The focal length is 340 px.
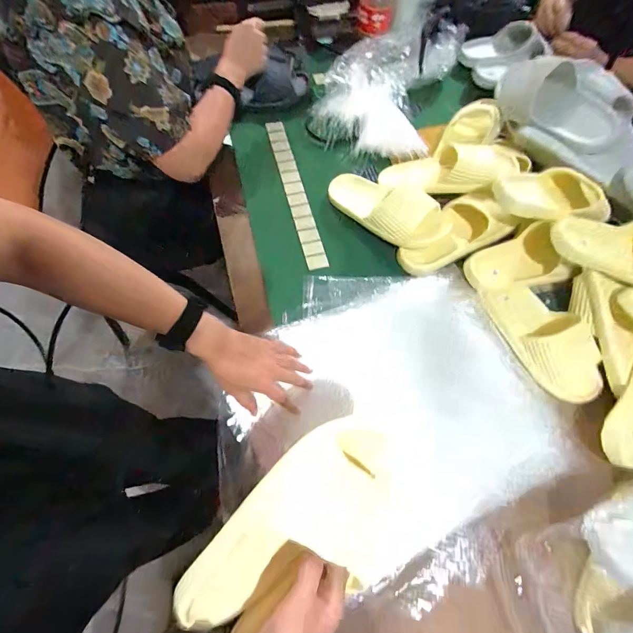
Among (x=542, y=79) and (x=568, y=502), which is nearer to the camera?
(x=568, y=502)

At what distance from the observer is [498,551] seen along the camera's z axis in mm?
446

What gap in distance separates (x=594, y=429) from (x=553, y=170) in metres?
0.405

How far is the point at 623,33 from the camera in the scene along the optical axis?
33.43 inches

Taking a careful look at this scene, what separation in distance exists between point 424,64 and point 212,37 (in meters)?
0.533

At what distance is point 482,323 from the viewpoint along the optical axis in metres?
0.543

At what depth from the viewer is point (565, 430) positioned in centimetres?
51.0

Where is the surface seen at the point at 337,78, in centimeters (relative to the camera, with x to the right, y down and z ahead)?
(4.9, -55.1, 79.3)

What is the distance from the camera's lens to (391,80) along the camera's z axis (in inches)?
30.92

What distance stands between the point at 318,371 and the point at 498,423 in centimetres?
27.1

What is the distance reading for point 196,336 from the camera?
0.393 m

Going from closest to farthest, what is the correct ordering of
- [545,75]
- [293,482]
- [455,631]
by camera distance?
[293,482]
[455,631]
[545,75]

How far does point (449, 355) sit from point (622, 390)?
0.848ft

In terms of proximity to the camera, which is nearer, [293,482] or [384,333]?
[293,482]

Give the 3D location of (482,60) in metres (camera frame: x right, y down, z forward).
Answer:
(0.412, -0.633, 0.849)

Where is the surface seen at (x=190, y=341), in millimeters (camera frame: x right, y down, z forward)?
(-143, 28, 390)

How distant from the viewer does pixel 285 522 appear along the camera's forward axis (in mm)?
292

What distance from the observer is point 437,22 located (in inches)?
31.93

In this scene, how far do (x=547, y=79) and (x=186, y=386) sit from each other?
1277 mm

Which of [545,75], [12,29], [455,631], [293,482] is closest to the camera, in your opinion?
[293,482]

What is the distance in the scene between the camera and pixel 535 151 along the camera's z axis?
641mm

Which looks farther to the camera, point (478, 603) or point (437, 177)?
point (437, 177)

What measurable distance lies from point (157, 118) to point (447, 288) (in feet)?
1.743
